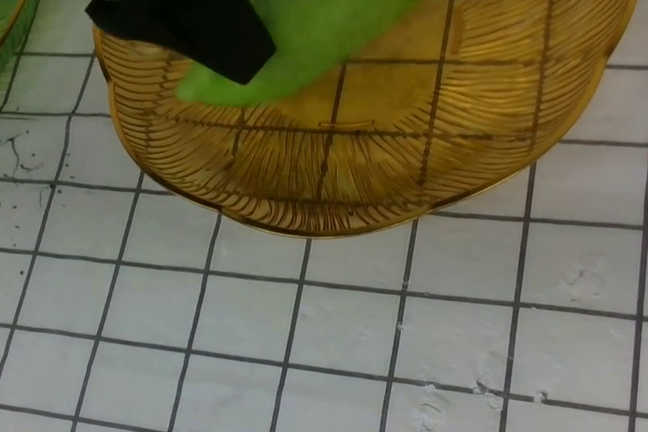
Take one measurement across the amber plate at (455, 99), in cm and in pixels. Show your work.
Actual span ≈ 20.9 cm
Edge pixels: (123, 143), (595, 90)
Apparent span = sqrt((595 - 123)^2 + (143 - 90)^2) = 475 px
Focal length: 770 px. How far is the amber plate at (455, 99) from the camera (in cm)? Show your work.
Distance = focal length * actual span / apparent span = 770 * 20.9 / 475 = 33.9 cm
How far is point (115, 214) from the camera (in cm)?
39.9
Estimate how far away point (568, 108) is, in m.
0.320
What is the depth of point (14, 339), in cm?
39.0
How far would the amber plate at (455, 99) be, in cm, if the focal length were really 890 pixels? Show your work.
Distance = focal length * actual span / apparent span = 890 * 20.9 / 475 = 39.2 cm
